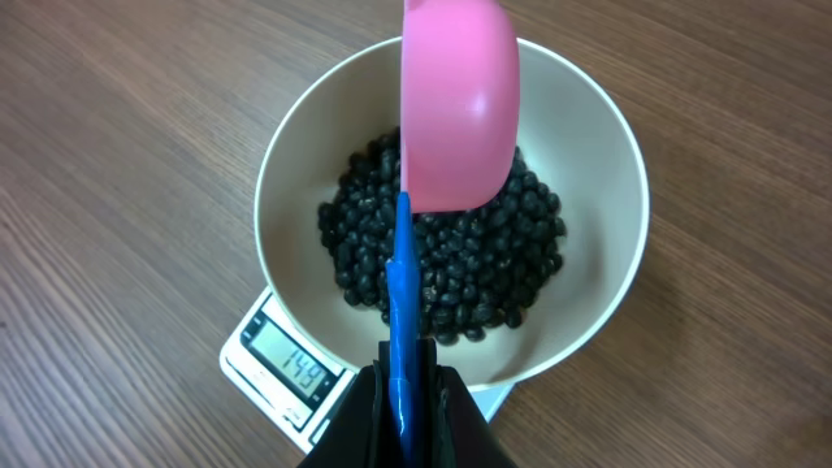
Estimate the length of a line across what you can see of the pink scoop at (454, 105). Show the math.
Actual size ≈ 3.3 cm
Endpoints: (402, 105), (518, 105)
Apparent size = 518 − 402 = 116 px
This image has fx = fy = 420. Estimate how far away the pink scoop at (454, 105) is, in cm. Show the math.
Depth = focal length × actual size / apparent size = 420 × 3.3 / 116 = 11.9 cm
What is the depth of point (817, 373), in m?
0.229
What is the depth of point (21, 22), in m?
0.407
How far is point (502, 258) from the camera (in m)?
0.218
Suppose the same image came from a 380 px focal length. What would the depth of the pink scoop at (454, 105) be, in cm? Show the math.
Depth = focal length × actual size / apparent size = 380 × 3.3 / 116 = 10.8 cm
